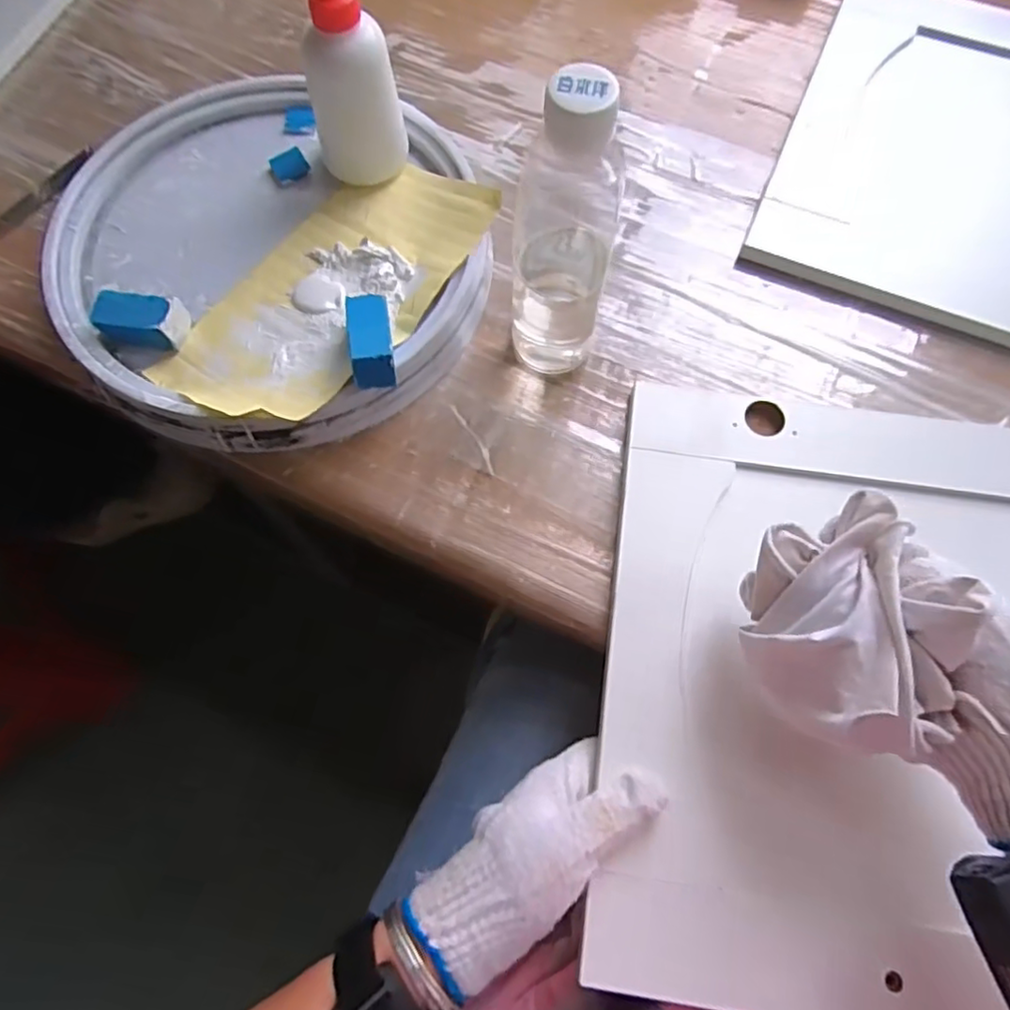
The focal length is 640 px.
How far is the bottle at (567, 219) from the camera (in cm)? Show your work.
Opposite edges: (594, 64), (541, 374)
True size: about 17.4 cm
Size in the image = sqrt((594 - 541)^2 + (374 - 64)^2) = 314 px
Distance from the camera = focal length * true size / size in the image = 640 * 17.4 / 314 = 35.5 cm
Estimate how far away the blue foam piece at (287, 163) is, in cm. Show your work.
Opposite edges: (271, 176), (306, 159)
True size: about 2.9 cm
Size in the image = sqrt((306 - 271)^2 + (176 - 159)^2) = 39 px
Distance from the camera = focal length * true size / size in the image = 640 * 2.9 / 39 = 47.6 cm
